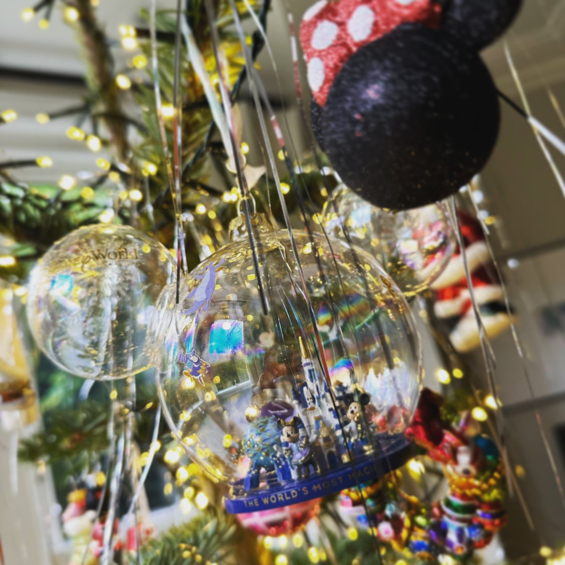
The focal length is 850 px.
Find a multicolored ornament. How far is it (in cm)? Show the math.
Location: (285, 369)
Opposite edges: (260, 218), (312, 498)
Span in the image = sqrt((312 - 260)^2 + (498 - 218)^2) = 285 px
Real span: about 10.5 cm
Distance from the camera = focal length * real span / span in the image = 850 * 10.5 / 285 = 31.3 cm
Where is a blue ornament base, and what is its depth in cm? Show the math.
Location: (324, 480)
Opposite edges: (226, 509), (412, 451)
Span in the image = sqrt((412 - 226)^2 + (509 - 451)^2) = 195 px
Real span: about 7.2 cm
Distance from the camera = focal length * real span / span in the image = 850 * 7.2 / 195 = 31.4 cm
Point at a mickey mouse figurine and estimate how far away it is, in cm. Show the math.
Location: (297, 448)
Opposite edges: (286, 420), (308, 475)
Span in the image = sqrt((308 - 286)^2 + (475 - 420)^2) = 59 px
Real span: about 2.2 cm
Distance from the camera = focal length * real span / span in the image = 850 * 2.2 / 59 = 31.7 cm
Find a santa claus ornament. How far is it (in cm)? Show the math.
Location: (461, 295)
Opposite edges: (469, 216), (471, 350)
Span in the image = sqrt((471 - 469)^2 + (350 - 216)^2) = 134 px
Real span: about 9.6 cm
Distance from the camera = focal length * real span / span in the image = 850 * 9.6 / 134 = 60.9 cm
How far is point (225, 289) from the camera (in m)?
0.319
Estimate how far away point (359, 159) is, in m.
0.273
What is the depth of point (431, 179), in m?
0.272
